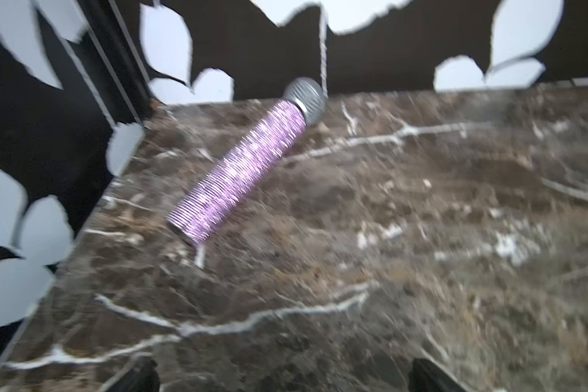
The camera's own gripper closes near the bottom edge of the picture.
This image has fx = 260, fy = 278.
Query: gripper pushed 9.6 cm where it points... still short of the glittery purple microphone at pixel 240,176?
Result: yes
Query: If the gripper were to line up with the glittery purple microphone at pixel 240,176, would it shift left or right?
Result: left
